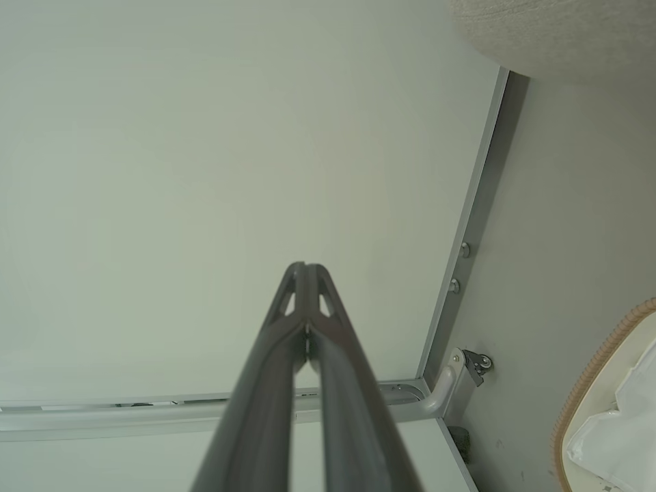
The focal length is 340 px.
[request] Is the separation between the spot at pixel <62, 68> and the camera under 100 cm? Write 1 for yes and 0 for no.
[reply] 1
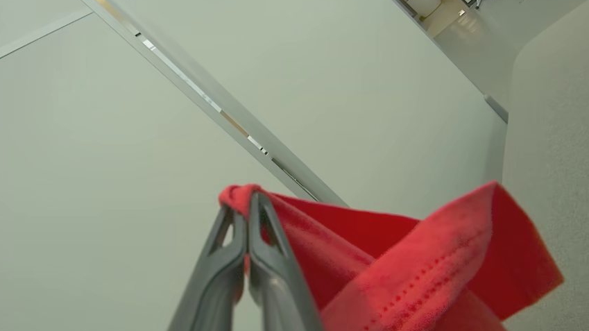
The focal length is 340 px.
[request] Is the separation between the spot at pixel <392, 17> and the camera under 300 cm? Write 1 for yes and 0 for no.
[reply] 1
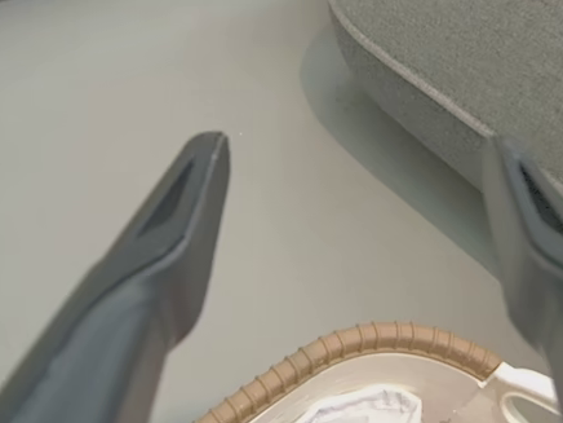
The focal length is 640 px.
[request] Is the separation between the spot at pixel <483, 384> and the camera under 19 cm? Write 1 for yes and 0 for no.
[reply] 0
